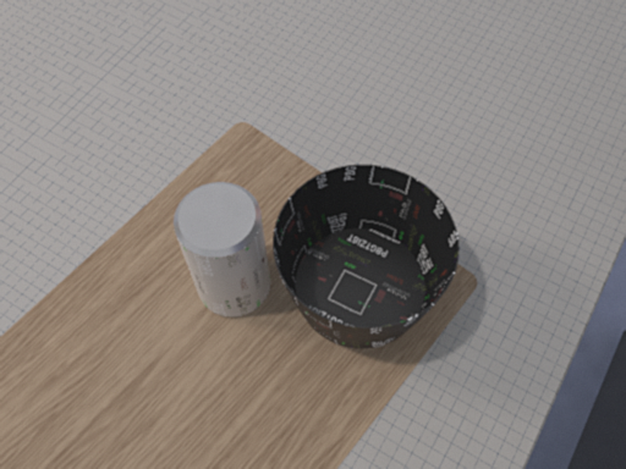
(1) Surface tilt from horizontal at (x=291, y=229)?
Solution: 80 degrees.
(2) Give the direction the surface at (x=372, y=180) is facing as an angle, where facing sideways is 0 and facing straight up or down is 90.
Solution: 9 degrees.
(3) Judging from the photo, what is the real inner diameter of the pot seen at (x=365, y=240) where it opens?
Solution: 14.4 centimetres.
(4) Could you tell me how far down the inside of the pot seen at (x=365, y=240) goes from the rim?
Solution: 8.2 centimetres.
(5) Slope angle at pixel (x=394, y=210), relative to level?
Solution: 79 degrees.
